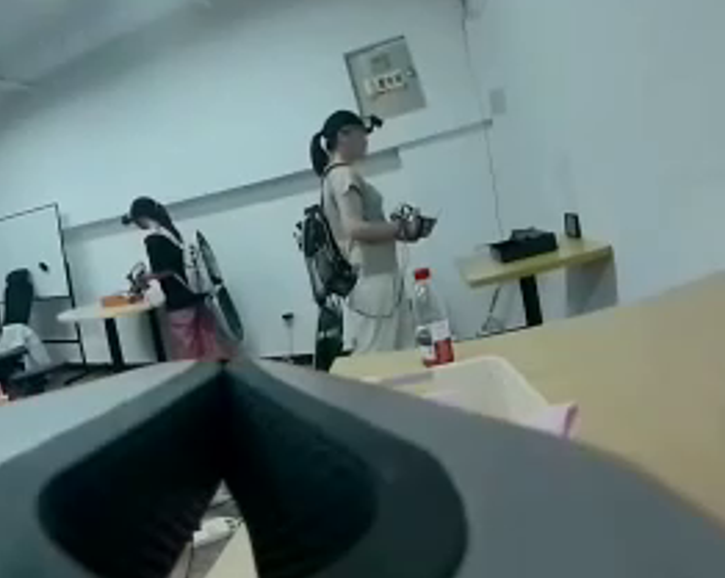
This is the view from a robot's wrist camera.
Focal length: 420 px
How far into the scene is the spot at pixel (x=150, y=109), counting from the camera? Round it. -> 2.9 metres or so.
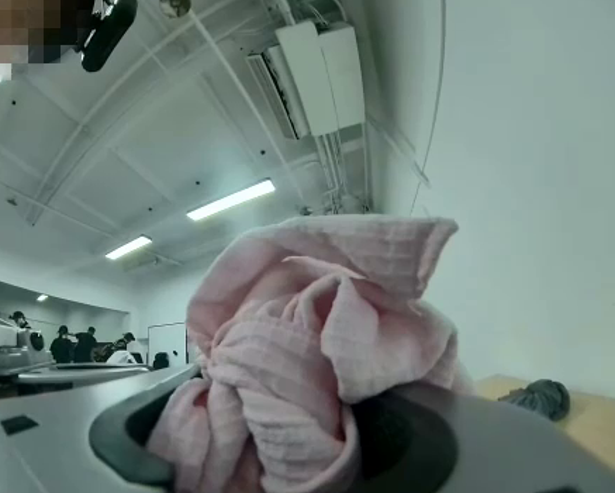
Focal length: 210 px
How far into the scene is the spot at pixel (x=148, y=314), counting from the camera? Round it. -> 3.8 metres or so.
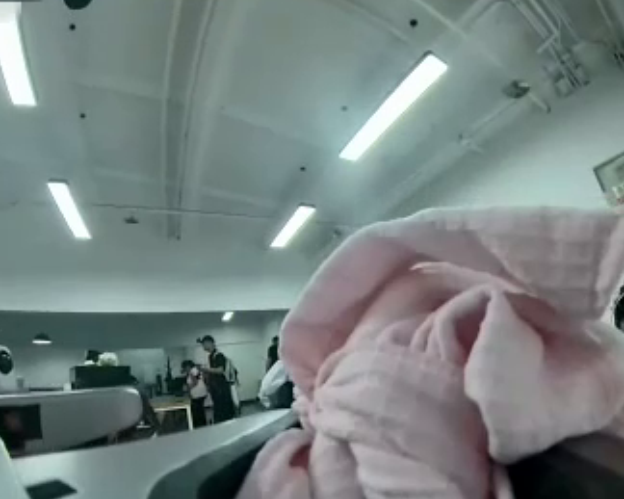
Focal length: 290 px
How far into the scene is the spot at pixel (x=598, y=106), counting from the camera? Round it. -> 1.6 metres or so.
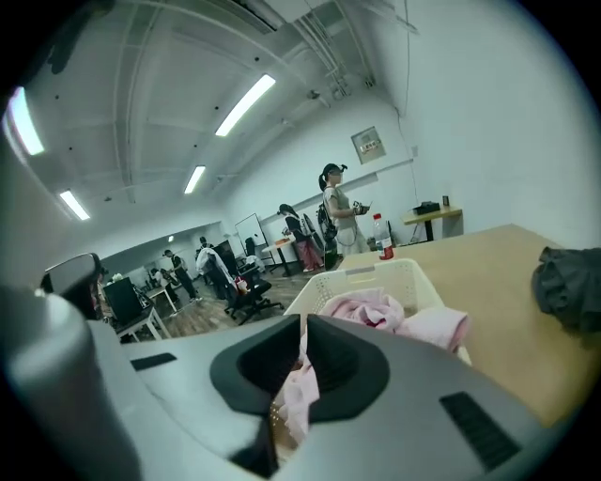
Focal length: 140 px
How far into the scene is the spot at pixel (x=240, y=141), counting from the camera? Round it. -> 2.7 metres or so.
